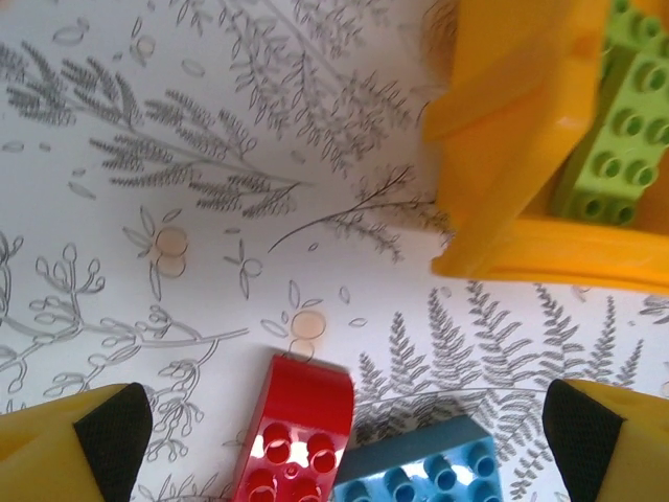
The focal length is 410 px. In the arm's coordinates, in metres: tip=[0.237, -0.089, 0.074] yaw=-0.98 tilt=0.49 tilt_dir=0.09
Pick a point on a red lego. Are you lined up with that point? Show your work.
Red lego: pixel (297, 429)
Where the gripper would land: (303, 338)
Error right in the picture ≈ -0.006 m
Error up in the picture ≈ -0.026 m
Picture right, in the arm's axes = (cos(yaw), sin(yaw)) = (cos(-0.98), sin(-0.98)) = (0.557, -0.830)
Picture up, in the arm's axes = (-sin(yaw), cos(yaw)) = (0.830, 0.557)
Move = error right × picture right + error up × picture up = -0.006 × (0.557, -0.830) + (-0.026) × (0.830, 0.557) = (-0.025, -0.010) m
Goal = tip + move = (0.237, -0.089) + (-0.025, -0.010) = (0.212, -0.099) m
Length of the move = √((-0.025)² + (-0.010)²) = 0.027 m
Lined up (within 0.02 m)? 0.027 ≥ 0.02, so no
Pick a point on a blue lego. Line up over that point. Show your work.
Blue lego: pixel (418, 464)
Where the gripper would land: (303, 338)
Error right in the picture ≈ 0.039 m
Error up in the picture ≈ -0.046 m
Picture right, in the arm's axes = (cos(yaw), sin(yaw)) = (cos(-0.98), sin(-0.98)) = (0.557, -0.830)
Picture up, in the arm's axes = (-sin(yaw), cos(yaw)) = (0.830, 0.557)
Move = error right × picture right + error up × picture up = 0.039 × (0.557, -0.830) + (-0.046) × (0.830, 0.557) = (-0.016, -0.058) m
Goal = tip + move = (0.237, -0.089) + (-0.016, -0.058) = (0.221, -0.147) m
Length of the move = √((-0.016)² + (-0.058)²) = 0.060 m
Lined up to begin with (within 0.02 m)? 0.060 ≥ 0.02, so no
